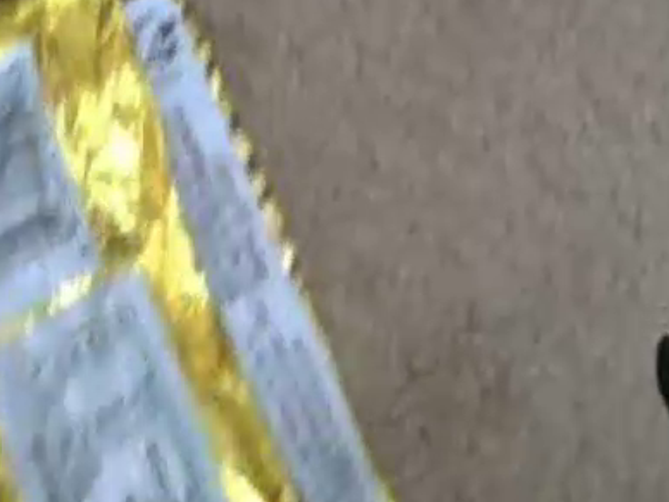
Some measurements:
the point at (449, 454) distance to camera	167 mm.
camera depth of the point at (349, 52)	186 mm.
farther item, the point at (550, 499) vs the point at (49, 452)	The point at (550, 499).
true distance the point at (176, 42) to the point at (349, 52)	38 mm.
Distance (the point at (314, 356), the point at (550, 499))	51 mm.
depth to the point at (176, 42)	172 mm.
